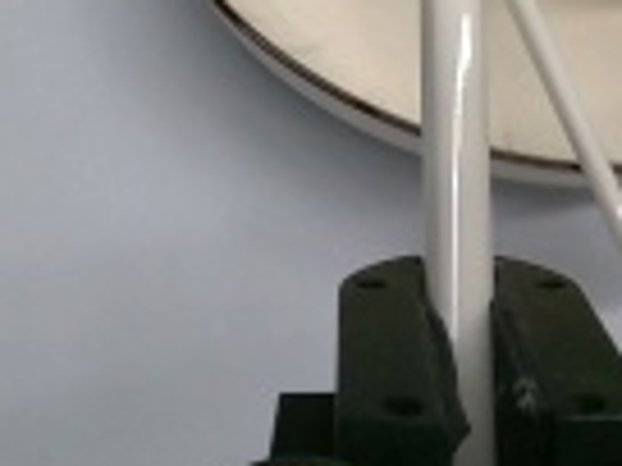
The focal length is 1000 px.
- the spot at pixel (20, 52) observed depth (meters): 0.231
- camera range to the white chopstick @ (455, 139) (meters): 0.103
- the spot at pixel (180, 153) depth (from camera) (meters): 0.220
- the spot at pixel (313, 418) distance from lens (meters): 0.092
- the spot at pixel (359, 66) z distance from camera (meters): 0.227
